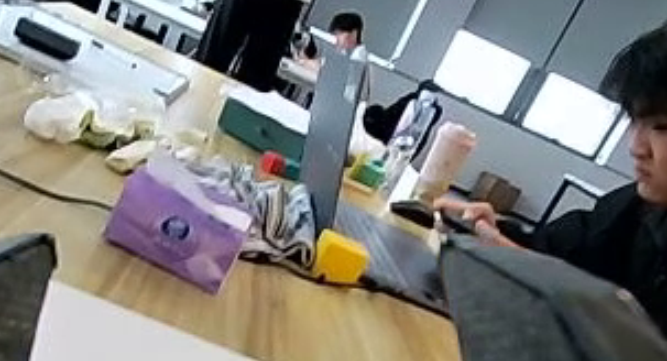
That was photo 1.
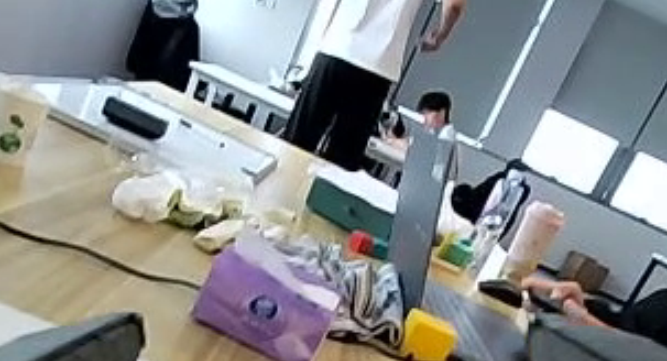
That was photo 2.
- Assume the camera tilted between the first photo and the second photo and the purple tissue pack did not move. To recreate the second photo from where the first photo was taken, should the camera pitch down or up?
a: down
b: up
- b
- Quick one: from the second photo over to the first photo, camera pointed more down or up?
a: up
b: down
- b
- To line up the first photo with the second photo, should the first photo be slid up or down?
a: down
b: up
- a
